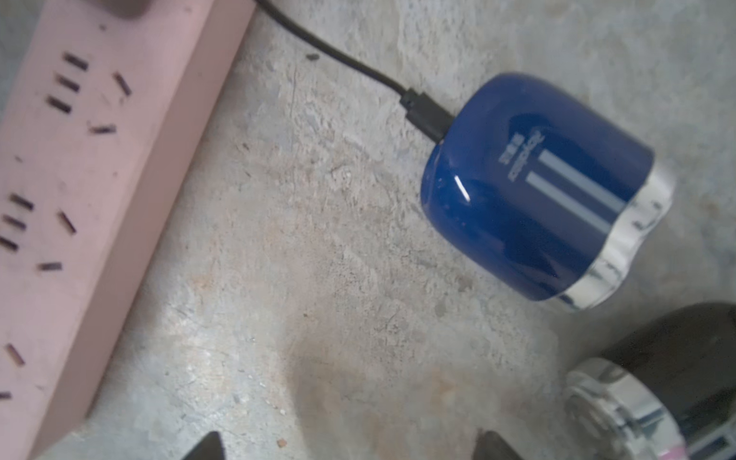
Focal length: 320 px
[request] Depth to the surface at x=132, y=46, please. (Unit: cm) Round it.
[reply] 10 centimetres
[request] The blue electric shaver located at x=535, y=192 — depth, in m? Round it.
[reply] 0.10 metres
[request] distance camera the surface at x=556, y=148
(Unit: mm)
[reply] 101 millimetres
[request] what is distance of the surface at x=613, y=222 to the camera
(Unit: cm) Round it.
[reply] 10 centimetres
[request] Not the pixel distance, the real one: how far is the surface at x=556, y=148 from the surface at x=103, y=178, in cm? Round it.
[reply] 14 centimetres
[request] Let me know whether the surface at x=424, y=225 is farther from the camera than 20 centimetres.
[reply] No
